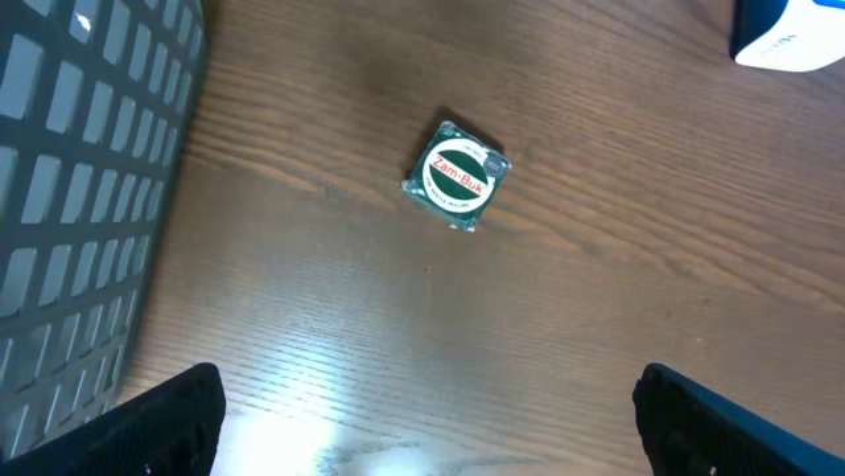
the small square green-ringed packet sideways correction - Right 2cm
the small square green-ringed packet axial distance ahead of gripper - 24cm
